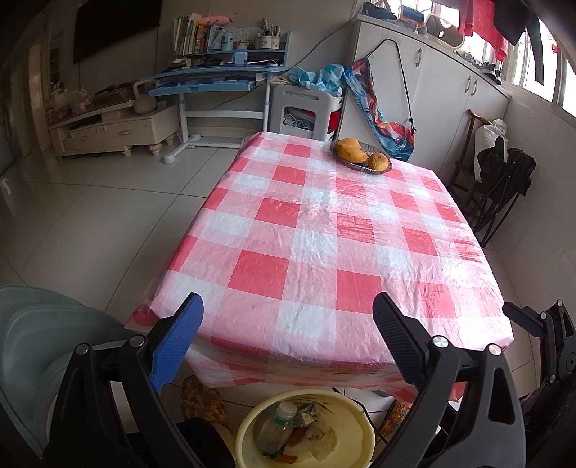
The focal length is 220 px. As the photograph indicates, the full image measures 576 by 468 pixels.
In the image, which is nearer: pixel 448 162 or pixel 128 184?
pixel 128 184

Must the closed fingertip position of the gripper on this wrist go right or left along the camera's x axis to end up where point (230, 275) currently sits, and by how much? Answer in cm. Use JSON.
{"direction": "left", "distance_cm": 5.9}

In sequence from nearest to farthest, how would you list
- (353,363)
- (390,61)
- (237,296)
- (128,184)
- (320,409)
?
(353,363) < (237,296) < (320,409) < (390,61) < (128,184)

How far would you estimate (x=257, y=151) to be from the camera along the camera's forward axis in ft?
1.448

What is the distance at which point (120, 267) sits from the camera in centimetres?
67.9

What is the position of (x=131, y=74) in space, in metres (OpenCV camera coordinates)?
(-1.258, -1.300, 1.106)

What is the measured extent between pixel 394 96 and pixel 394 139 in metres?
0.262

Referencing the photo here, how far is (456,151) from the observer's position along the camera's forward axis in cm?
111.9

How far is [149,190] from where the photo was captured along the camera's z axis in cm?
102.3

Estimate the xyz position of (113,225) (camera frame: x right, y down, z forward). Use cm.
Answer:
(-82.2, -4.1, 82.3)

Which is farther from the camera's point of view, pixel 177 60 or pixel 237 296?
pixel 177 60

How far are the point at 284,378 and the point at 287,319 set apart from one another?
0.173 metres

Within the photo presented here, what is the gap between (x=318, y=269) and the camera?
250 millimetres

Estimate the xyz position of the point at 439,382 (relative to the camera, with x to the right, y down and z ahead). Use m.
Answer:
(0.047, 0.045, 0.044)

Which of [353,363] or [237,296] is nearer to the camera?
[353,363]

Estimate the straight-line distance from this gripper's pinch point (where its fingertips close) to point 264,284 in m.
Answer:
0.100

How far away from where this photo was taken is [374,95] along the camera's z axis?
38.08 inches

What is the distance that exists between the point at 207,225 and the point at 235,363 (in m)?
0.187

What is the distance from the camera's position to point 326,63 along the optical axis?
42.81 inches

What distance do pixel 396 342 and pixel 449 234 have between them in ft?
1.169

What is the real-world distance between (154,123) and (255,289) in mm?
1428

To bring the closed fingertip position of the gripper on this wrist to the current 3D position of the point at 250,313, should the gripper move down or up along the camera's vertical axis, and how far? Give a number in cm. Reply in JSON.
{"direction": "down", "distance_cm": 4.1}

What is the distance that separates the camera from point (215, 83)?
0.810 metres

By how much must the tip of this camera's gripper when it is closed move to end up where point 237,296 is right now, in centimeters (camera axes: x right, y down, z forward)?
(-4.8, 2.7, 8.1)

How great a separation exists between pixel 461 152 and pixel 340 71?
99.7 cm

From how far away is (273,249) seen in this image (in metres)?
0.263

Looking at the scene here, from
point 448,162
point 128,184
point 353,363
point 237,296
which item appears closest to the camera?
point 353,363
